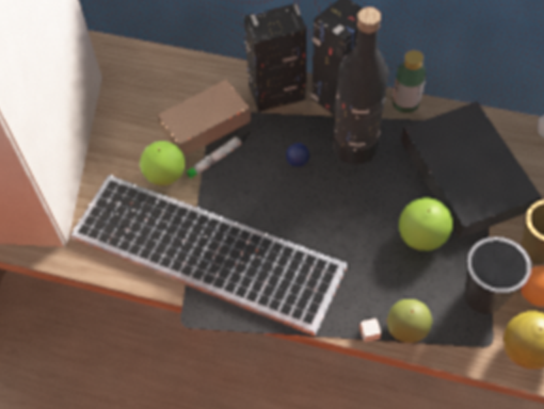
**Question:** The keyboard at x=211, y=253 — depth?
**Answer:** It's 1.29 m away.

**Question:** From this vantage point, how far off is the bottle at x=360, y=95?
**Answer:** The bottle at x=360, y=95 sits about 1.25 m away.

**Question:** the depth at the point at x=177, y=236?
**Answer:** Depth: 1.31 m.

